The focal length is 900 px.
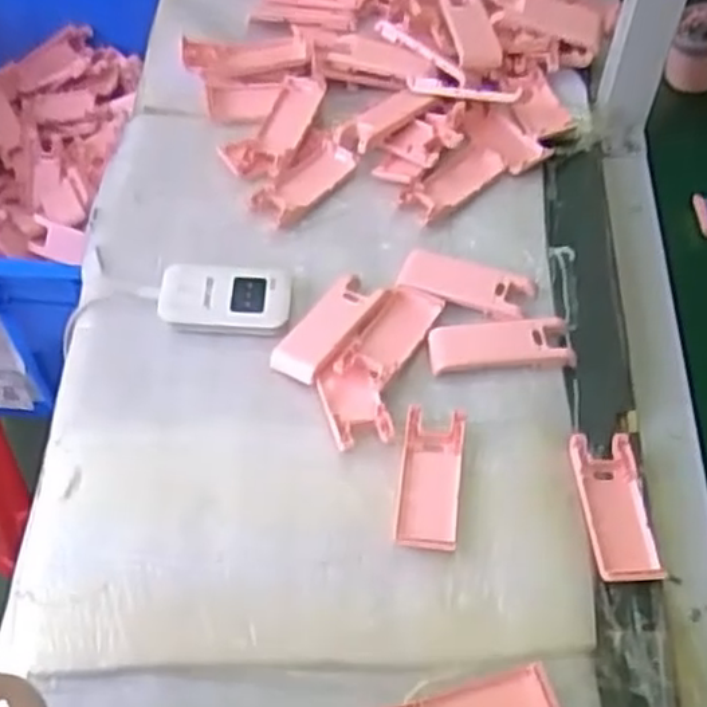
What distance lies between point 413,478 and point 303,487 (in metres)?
0.072

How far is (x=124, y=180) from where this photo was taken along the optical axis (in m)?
0.787

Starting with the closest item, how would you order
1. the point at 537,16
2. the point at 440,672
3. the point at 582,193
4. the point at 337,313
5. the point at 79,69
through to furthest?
the point at 440,672, the point at 337,313, the point at 582,193, the point at 537,16, the point at 79,69

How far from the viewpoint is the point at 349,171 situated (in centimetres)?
79.5

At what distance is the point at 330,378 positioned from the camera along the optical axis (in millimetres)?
640

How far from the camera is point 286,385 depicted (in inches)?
25.29

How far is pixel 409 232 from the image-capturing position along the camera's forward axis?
2.423 ft

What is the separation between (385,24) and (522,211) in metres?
0.244

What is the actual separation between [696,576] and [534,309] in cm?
23.0

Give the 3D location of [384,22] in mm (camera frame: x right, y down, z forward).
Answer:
(28, -299, 884)

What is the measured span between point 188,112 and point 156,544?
431mm

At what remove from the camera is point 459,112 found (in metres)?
0.818

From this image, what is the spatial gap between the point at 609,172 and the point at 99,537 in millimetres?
514

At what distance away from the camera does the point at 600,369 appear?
0.660m

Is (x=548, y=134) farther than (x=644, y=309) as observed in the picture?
Yes

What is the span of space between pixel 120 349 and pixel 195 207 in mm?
153

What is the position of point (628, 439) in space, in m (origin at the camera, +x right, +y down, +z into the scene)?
(0.186, 0.059, 0.612)

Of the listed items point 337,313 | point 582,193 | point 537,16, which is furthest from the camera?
point 537,16

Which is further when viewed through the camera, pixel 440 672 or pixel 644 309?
pixel 644 309

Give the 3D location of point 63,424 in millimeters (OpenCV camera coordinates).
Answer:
(-203, 51, 629)

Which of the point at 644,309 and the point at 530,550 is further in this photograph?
the point at 644,309

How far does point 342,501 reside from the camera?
1.899 ft

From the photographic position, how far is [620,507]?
0.581m
